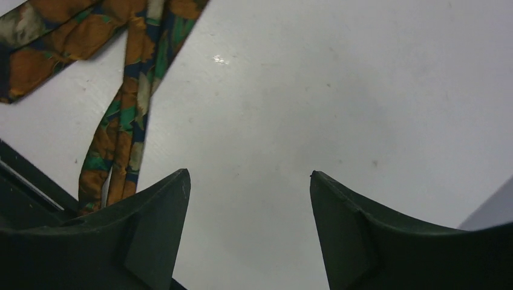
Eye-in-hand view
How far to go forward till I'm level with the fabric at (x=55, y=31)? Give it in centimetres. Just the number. 20.5
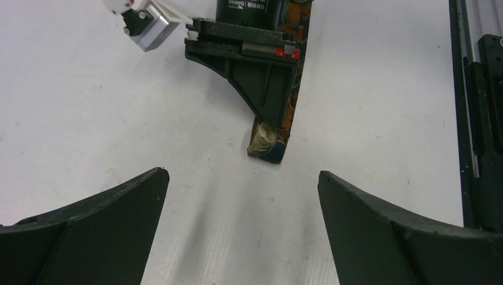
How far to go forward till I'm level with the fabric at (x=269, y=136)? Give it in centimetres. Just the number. 8.6
